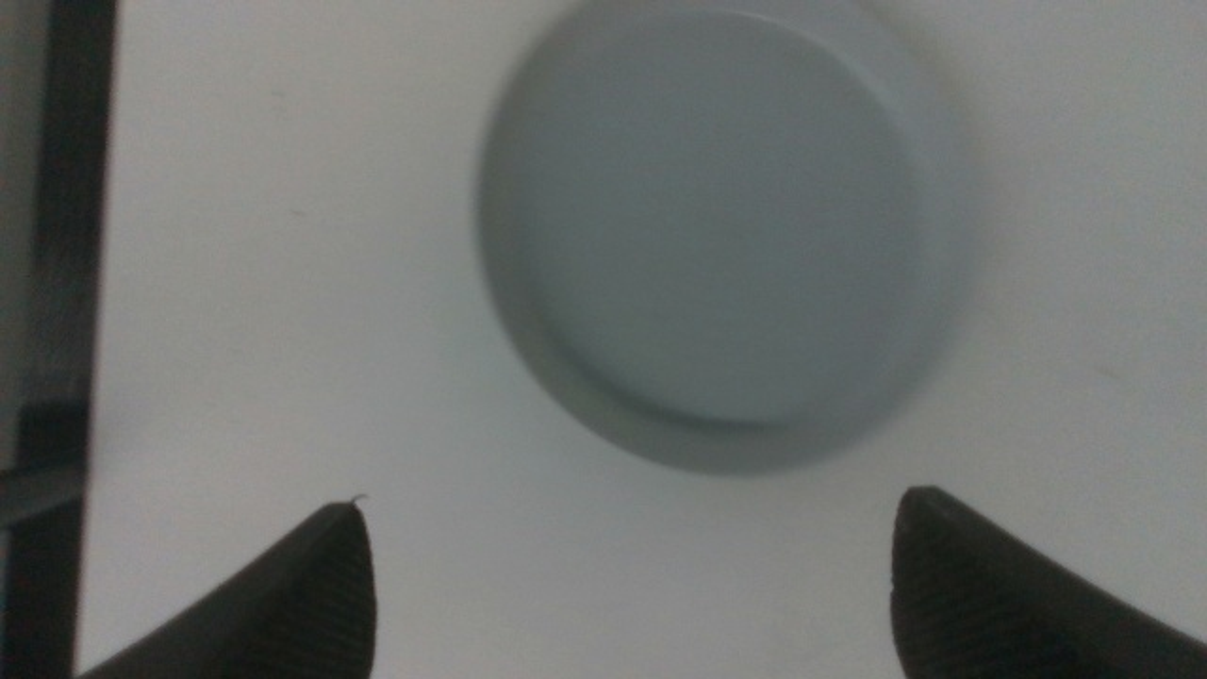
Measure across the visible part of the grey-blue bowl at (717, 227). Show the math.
Real size ≈ 18.9 cm
Edges: (479, 236), (972, 236)
Size in the image = 972 - 479 = 493 px
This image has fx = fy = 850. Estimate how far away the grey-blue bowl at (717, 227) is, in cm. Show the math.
Depth = focal length × real size / size in the image = 850 × 18.9 / 493 = 32.6 cm
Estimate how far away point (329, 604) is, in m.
0.101
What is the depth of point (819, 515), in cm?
32.8
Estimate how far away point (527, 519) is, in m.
0.321
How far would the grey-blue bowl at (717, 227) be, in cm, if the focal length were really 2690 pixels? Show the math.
Depth = focal length × real size / size in the image = 2690 × 18.9 / 493 = 103.1 cm
